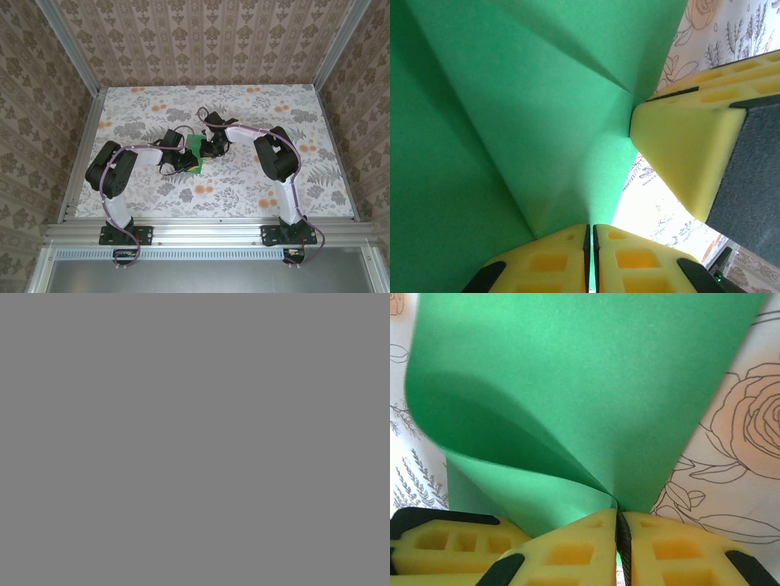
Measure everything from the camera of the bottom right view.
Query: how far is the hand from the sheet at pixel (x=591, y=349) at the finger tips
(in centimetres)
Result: about 5.7 centimetres
